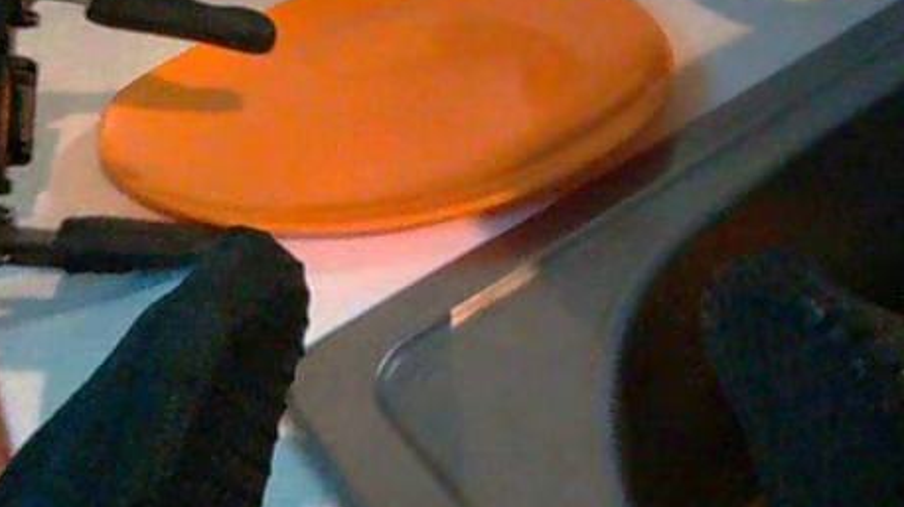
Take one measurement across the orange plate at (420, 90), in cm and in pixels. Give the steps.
True span ≈ 21.9 cm
Edges: (117, 184), (651, 20)
Apparent span = √((651 − 117)² + (184 − 20)²) = 559 px
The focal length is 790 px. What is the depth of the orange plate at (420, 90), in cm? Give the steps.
Distance from the camera = focal length × true span ÷ apparent span = 790 × 21.9 ÷ 559 = 30.9 cm
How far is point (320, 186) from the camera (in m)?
0.283
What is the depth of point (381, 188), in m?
0.273
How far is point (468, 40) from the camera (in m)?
0.348
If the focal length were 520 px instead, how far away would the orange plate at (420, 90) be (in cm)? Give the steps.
Distance from the camera = focal length × true span ÷ apparent span = 520 × 21.9 ÷ 559 = 20.4 cm
